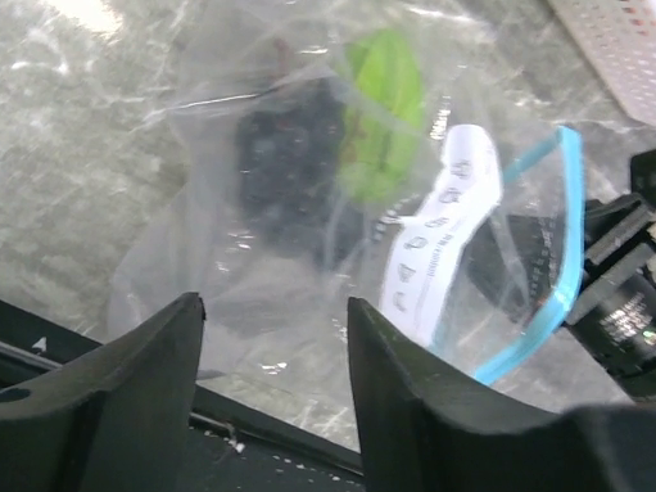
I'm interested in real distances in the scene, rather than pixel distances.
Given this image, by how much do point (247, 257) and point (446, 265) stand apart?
119 mm

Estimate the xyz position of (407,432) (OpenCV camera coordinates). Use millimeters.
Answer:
(11, 26, 72)

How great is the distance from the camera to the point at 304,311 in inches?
13.39

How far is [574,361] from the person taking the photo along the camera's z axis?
20.25 inches

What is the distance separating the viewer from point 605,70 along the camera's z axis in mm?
399

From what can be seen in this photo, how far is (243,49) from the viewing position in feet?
0.908

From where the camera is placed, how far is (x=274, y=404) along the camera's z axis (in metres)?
0.350

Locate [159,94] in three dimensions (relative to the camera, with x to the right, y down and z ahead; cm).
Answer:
(-9.0, -8.1, 26.2)

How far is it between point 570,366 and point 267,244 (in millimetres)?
364

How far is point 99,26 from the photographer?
0.240 meters

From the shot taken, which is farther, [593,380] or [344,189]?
[593,380]

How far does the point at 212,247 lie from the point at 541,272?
0.199 meters

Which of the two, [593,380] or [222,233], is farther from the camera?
[593,380]

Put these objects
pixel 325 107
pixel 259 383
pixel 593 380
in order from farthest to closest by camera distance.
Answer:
pixel 593 380 → pixel 259 383 → pixel 325 107

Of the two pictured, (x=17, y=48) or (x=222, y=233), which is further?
(x=222, y=233)

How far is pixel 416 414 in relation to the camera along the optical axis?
0.071 meters

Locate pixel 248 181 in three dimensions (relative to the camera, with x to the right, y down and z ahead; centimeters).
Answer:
(-4.7, -3.8, 29.6)

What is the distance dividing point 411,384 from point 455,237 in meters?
0.190

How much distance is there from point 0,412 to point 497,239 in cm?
30.4

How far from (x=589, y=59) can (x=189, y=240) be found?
33.7 cm

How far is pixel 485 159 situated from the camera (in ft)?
0.900

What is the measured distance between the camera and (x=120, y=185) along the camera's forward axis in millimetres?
264

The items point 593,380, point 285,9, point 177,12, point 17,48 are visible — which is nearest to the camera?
point 17,48
